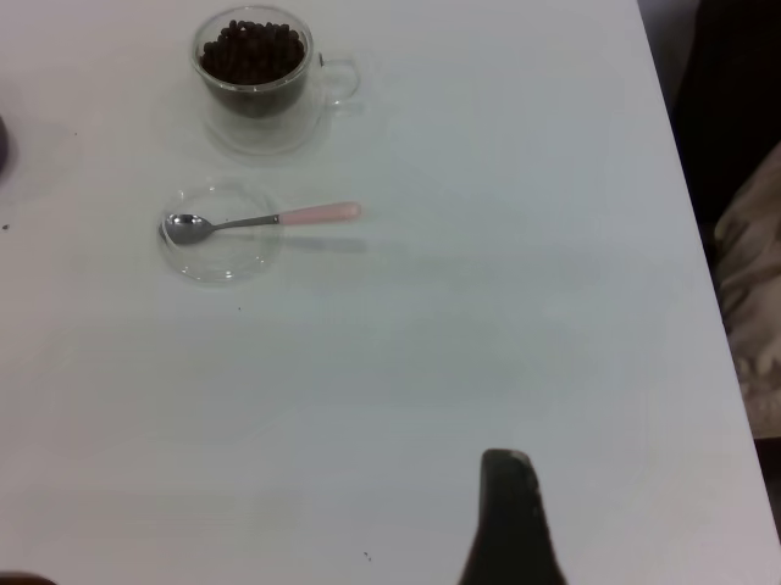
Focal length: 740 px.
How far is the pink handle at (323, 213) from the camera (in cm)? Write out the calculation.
Physical span ≈ 6.1 cm
Opposite edges: (279, 219), (360, 209)
Span in pixels = √((360 - 279)² + (219 - 209)²) = 82 px
Distance from the camera = focal length · physical span / span in pixels = 740 · 6.1 / 82 = 55.0 cm
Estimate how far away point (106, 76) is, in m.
0.613
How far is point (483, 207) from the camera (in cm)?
56.5
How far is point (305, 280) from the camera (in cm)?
52.9
